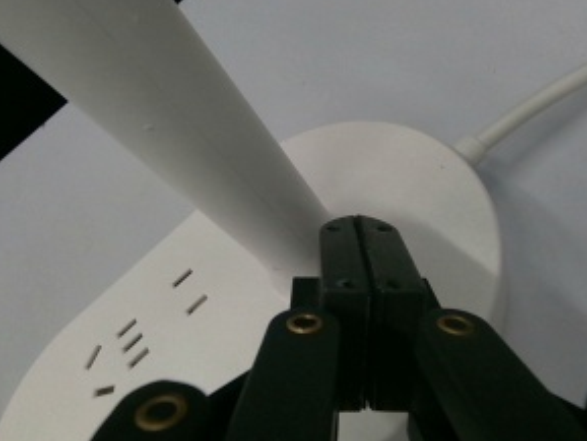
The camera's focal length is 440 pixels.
From the camera, how far is point [171, 145]? Measure in centimeters. Leave out the unit.
Answer: 7.4
Point [72, 368] is how far from point [551, 354]? Measure in centimeters. Leave out the unit.
Answer: 14.6
How much distance separates the camera from point [273, 110]? Measure in centimeters. Leave out the unit.
Answer: 22.0
Point [301, 169] or point [567, 383]: which one is farther away from the camera?
Answer: point [301, 169]
